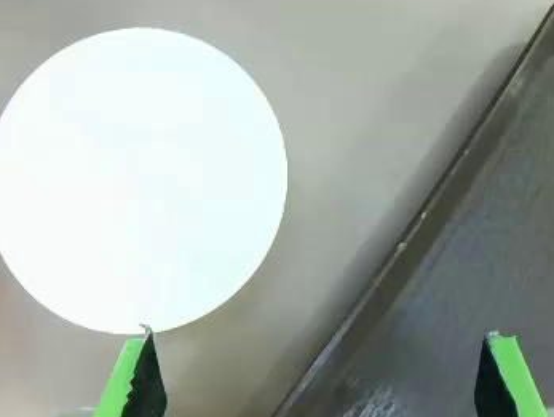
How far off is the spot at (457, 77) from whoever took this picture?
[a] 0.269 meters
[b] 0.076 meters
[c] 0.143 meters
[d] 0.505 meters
a
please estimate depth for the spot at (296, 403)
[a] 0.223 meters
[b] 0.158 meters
a
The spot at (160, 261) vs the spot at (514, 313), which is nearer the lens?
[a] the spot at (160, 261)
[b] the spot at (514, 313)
a
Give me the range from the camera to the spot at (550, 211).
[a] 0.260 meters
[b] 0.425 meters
a
